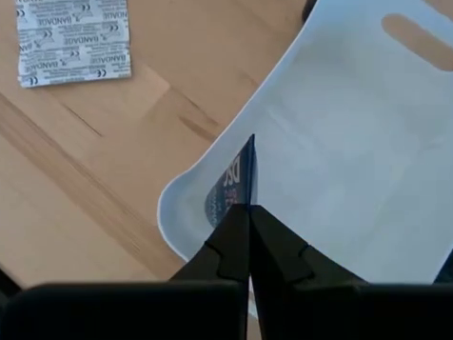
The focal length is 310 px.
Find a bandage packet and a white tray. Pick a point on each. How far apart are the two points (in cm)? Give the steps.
Bandage packet: pixel (73, 38), depth ≈ 25.1 cm
White tray: pixel (374, 158), depth ≈ 24.5 cm
Offset across the image ≈ 26.2 cm
Depth offset = 25.1 - 24.5 = 0.6 cm
Distance = √(offset across the image² + depth offset²) = √(26.2² + 0.6²) = 26.2 cm
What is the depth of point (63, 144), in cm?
24.1
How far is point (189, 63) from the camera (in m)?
0.25
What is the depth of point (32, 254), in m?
0.23
